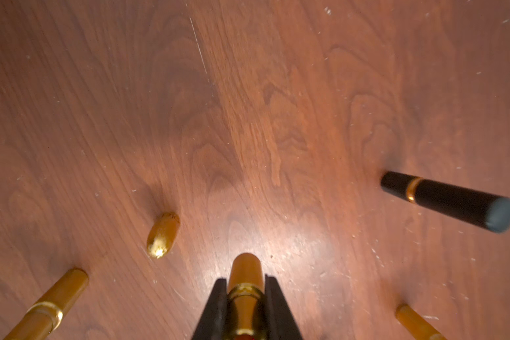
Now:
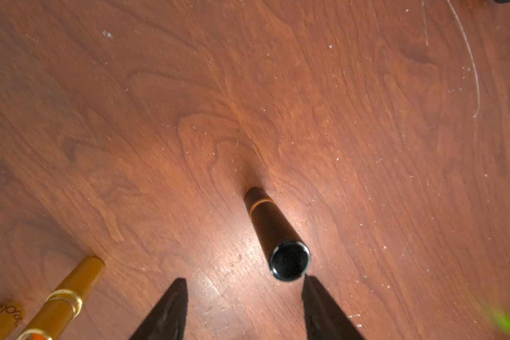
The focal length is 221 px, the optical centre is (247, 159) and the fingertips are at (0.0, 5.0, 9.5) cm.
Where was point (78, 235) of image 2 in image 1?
[247, 169]
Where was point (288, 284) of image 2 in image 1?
[391, 268]
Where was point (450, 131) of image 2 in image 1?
out of view
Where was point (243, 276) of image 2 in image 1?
[359, 249]
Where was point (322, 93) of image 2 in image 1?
[462, 109]
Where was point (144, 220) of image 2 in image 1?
[301, 173]
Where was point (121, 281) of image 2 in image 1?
[264, 223]
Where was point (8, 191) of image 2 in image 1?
[210, 113]
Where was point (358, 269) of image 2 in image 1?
[448, 273]
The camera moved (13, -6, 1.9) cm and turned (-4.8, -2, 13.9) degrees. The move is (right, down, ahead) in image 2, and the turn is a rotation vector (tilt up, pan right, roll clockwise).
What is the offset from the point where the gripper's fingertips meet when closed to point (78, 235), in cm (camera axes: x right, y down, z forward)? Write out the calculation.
In image 1: (247, 169)
Lens distortion: small
Without the rotation = (247, 169) rotated by (4.8, 2, -13.9) degrees = (255, 149)
Shift in x = 255 - 78 = 177 px
Pixels from centre = 255 - 247 = 8 px
Depth = (focal length × move right - pixels from centre × move ahead) / shift = (221 × 13 - 8 × 1.9) / 177 = (2873 - 15.2) / 177 = 2857.8 / 177 = 16.1 cm
Right of the camera ≈ -12.3 cm
Down from the camera ≈ 5.2 cm
From the fingertips = (right, down, depth) - fingertips = (-12.3, 5.2, 16.1) - (0.0, 5.0, 9.5) = (-12.3, 0.2, 6.6) cm
Would closing now pinch that exact spot? no
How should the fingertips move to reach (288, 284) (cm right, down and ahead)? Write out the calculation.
In image 1: (391, 268)
Lens distortion: small
Without the rotation = (391, 268) rotated by (4.8, 2, -13.9) degrees = (417, 211)
Shift in x = 417 - 288 = 129 px
Pixels from centre = 417 - 247 = 170 px
Depth = (focal length × move right - pixels from centre × move ahead) / shift = (221 × 13 - 170 × 1.9) / 129 = (2873 - 323) / 129 = 2550 / 129 = 19.8 cm
Right of the camera ≈ 3.7 cm
Down from the camera ≈ 10.5 cm
From the fingertips = (right, down, depth) - fingertips = (3.7, 10.5, 19.8) - (0.0, 5.0, 9.5) = (3.7, 5.5, 10.3) cm
Would closing now pinch that exact spot? no
